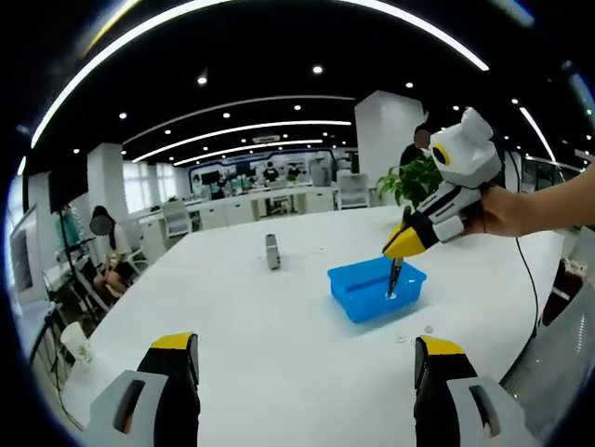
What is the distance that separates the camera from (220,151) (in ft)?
15.712

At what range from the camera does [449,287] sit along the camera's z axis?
0.355m

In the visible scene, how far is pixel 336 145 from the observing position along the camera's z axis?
200.20 inches

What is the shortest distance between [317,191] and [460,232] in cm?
274.8

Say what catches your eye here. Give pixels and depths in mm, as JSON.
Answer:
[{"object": "container", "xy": [367, 300], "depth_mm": 296}, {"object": "tweezers", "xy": [395, 276], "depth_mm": 232}]

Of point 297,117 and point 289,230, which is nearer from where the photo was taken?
point 289,230

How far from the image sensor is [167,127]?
2917mm

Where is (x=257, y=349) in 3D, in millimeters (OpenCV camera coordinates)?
(-82, 169, 270)

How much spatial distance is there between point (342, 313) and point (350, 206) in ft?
9.100

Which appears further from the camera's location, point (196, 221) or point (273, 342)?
point (196, 221)

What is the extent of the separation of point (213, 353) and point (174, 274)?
1.338 ft

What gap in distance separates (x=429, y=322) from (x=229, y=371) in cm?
33.5

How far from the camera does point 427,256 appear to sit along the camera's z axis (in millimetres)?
512

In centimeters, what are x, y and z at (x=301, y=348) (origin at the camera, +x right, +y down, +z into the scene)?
(-1.1, 16.2, 27.0)

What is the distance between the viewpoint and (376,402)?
0.166m

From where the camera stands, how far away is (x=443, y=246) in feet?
1.853

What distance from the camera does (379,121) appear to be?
107.74 inches

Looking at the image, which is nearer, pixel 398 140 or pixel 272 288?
pixel 272 288
